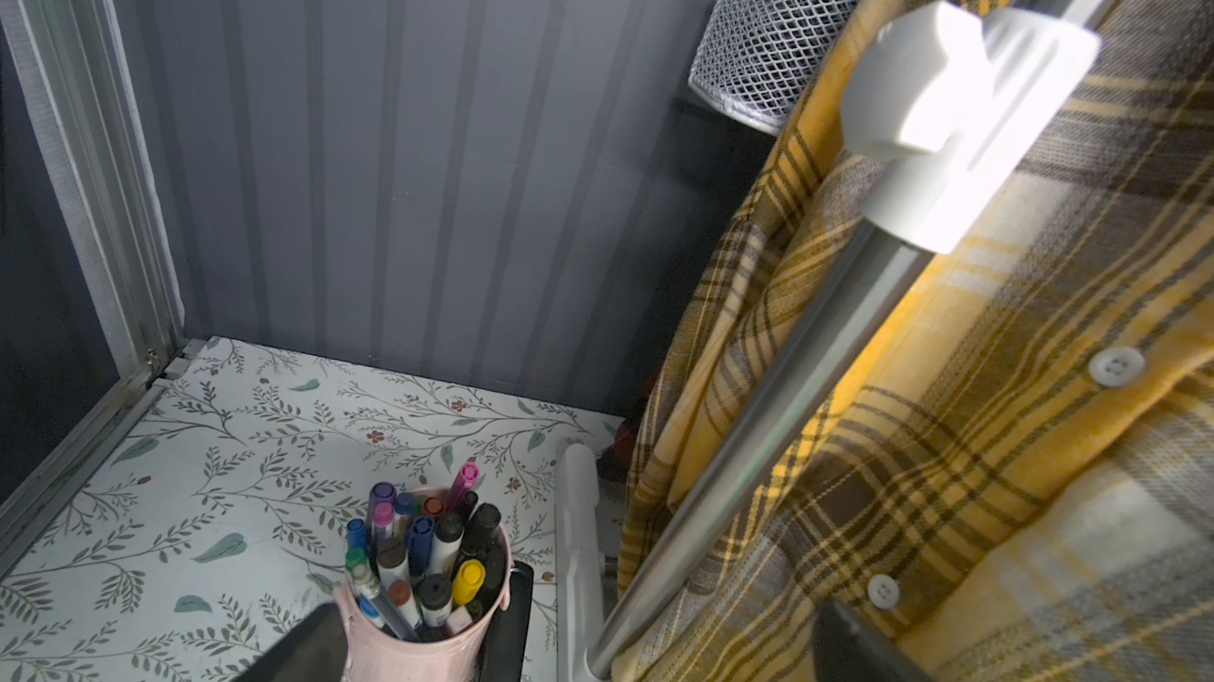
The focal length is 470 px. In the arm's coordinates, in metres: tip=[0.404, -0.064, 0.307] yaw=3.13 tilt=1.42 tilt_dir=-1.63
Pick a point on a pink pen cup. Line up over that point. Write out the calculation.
Pink pen cup: at (412, 657)
Where the gripper would land: below the image
Gap right in the image ≈ -0.033 m
Gap up in the image ≈ 0.068 m
Image right, in the arm's axes = (cos(yaw), sin(yaw)) = (cos(3.13), sin(3.13)) = (-1.000, 0.012)
Image up, in the arm's axes = (-sin(yaw), cos(yaw)) = (-0.012, -1.000)
Move = gap right × image right + gap up × image up = -0.033 × (-1.000, 0.012) + 0.068 × (-0.012, -1.000) = (0.032, -0.068) m
New position = tip + move = (0.404, -0.064) + (0.032, -0.068) = (0.436, -0.132) m
Length of the move = √(0.032² + (-0.068)²) = 0.075 m
Lined up before moving (within 0.02 m)? 0.075 ≥ 0.02, so no
